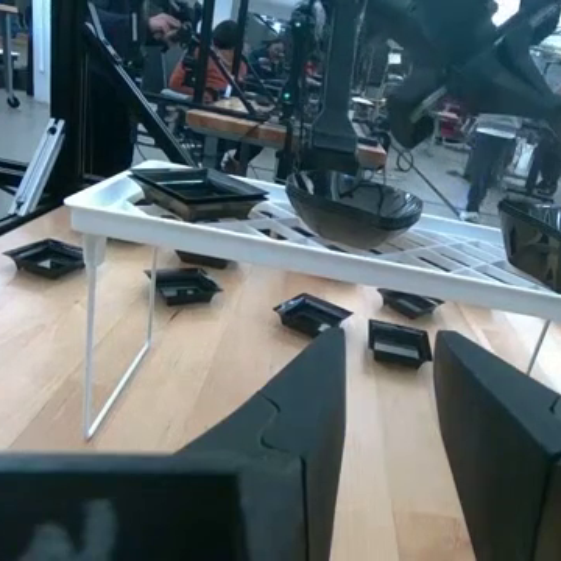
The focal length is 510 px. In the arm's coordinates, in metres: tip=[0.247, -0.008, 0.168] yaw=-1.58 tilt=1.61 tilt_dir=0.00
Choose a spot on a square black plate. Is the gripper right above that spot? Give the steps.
Square black plate: pixel (398, 342)
Spot straight below the gripper: below the picture
Gap right in the picture ≈ 0.076 m
Gap up in the picture ≈ 0.341 m
Picture right, in the arm's axes = (cos(yaw), sin(yaw)) = (cos(-1.58), sin(-1.58)) = (-0.009, -1.000)
Picture up, in the arm's axes = (-sin(yaw), cos(yaw)) = (1.000, -0.009)
Move = gap right × picture right + gap up × picture up = 0.076 × (-0.009, -1.000) + 0.341 × (1.000, -0.009) = (0.340, -0.079) m
Target = tip + move = (0.247, -0.008) + (0.340, -0.079) = (0.587, -0.087) m
Length of the move = √(0.340² + (-0.079)²) = 0.349 m
Lined up (within 0.02 m)? 0.349 ≥ 0.02, so no
